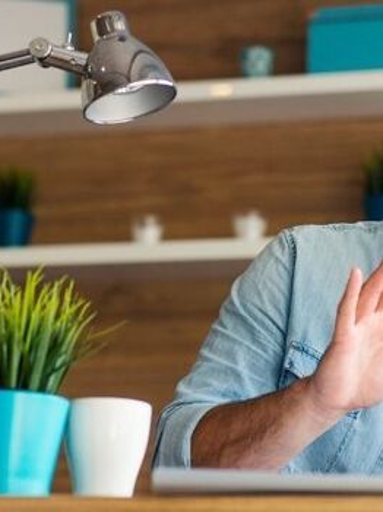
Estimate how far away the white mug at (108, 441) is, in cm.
161.5
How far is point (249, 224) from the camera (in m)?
3.826
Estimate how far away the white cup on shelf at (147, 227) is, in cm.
389.6
